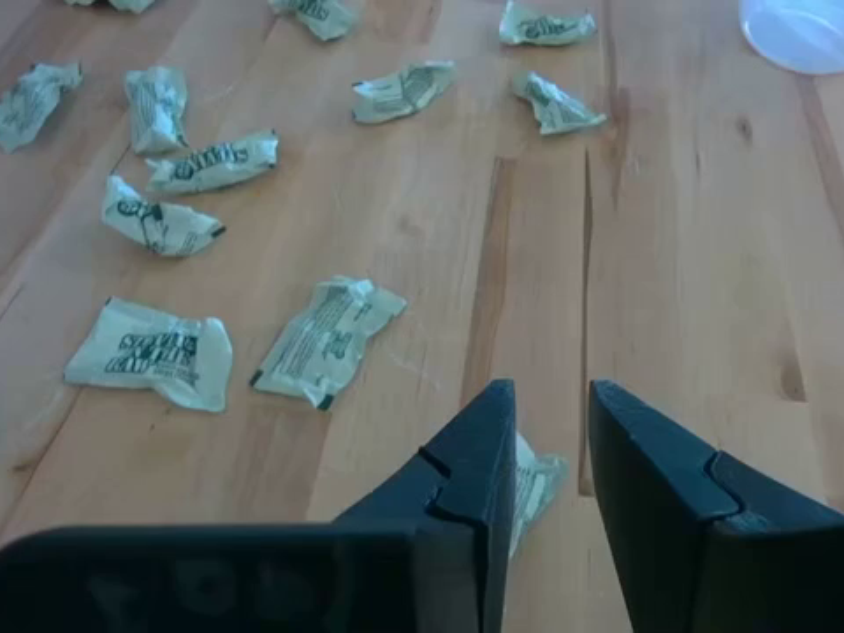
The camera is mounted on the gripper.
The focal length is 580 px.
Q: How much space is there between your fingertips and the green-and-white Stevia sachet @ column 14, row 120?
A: 0.293 meters
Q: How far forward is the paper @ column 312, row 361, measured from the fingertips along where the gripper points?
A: 0.091 meters
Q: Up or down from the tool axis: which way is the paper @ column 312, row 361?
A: Down
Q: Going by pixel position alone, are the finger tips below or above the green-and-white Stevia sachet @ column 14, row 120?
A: Below
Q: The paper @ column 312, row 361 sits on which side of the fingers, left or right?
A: Left
